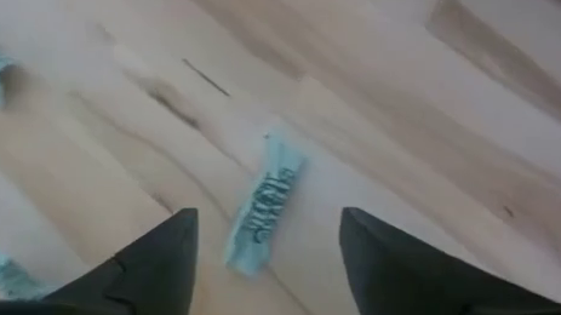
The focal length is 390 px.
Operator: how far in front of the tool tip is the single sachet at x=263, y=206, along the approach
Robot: Around 4.8 cm forward.
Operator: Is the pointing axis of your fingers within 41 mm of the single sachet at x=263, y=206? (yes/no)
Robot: yes
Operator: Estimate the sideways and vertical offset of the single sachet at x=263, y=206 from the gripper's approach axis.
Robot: It's 0.1 cm right and 2.0 cm down.
